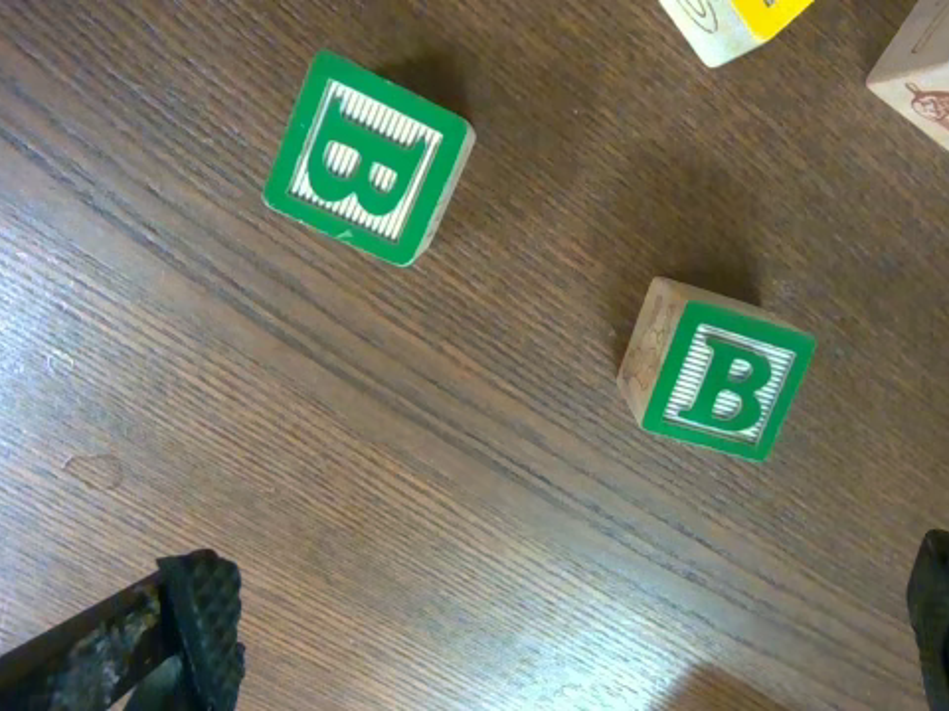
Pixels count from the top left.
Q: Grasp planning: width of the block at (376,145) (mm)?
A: roughly 31mm
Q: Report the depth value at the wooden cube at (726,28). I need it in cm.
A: roughly 12.6cm
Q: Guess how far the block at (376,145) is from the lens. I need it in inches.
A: roughly 4.6in
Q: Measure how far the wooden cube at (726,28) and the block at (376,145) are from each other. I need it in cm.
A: roughly 7.2cm
